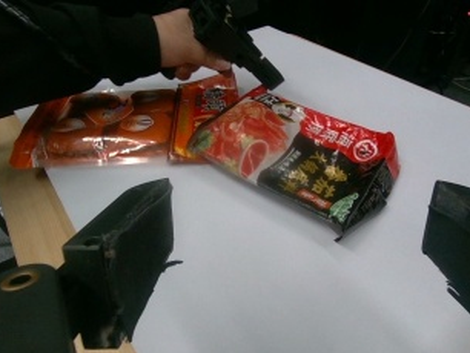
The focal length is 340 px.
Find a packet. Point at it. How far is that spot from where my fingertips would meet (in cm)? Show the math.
Where the fingertips would meet: pixel (291, 203), depth ≈ 11.2 cm
Packet: pixel (309, 157), depth ≈ 35.4 cm
Ahead = object depth - fingertip depth = 35.4 - 11.2 = 24.2 cm
Right of the fingertips ≈ 3.8 cm
Down from the fingertips ≈ -3.4 cm
Distance = sqrt(ahead^2 + right^2 + down^2) = sqrt(24.2^2 + 3.8^2 + (-3.4)^2) = 24.7 cm
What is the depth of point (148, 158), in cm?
38.0
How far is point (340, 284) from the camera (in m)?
0.267
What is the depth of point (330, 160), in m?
0.356
